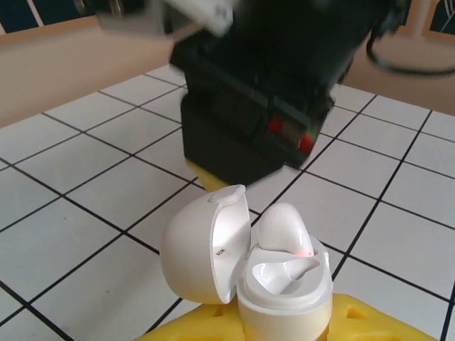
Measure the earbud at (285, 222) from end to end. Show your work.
True span ≈ 1.3 cm
Endpoints: (285, 203), (285, 251)
Span in the image = 251 - 203 = 48 px
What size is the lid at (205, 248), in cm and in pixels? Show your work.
True span ≈ 2.4 cm
Endpoints: (205, 194), (205, 303)
Span in the image = 303 - 194 = 109 px
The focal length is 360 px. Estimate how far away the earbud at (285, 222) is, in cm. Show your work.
Distance = focal length · true span / span in the image = 360 · 1.3 / 48 = 9.8 cm
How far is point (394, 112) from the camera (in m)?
0.606
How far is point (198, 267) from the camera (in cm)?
7.0
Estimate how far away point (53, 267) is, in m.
0.322
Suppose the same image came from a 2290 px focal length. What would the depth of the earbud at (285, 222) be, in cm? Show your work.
Distance = focal length · true span / span in the image = 2290 · 1.3 / 48 = 62.0 cm
